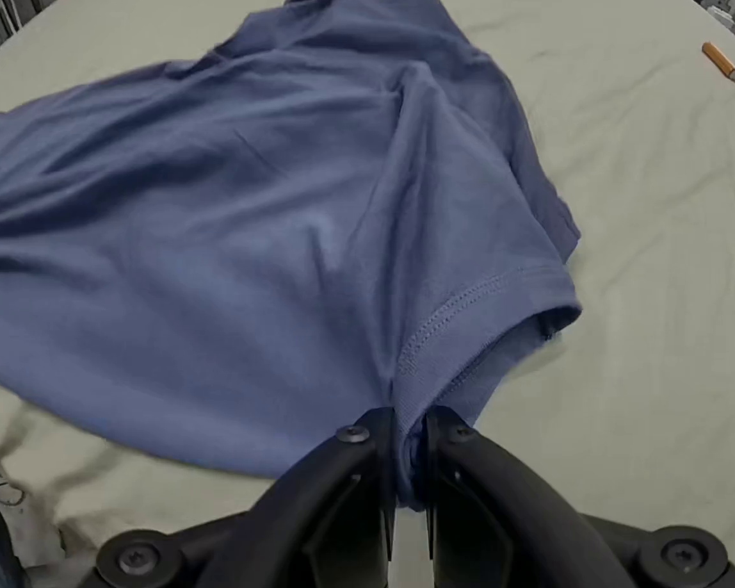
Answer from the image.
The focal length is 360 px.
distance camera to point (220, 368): 7.5 inches
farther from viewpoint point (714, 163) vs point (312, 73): point (312, 73)
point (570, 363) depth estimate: 5.3 inches
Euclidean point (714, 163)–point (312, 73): 13.7 inches
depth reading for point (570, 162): 7.1 inches
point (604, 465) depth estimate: 4.5 inches
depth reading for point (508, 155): 7.0 inches
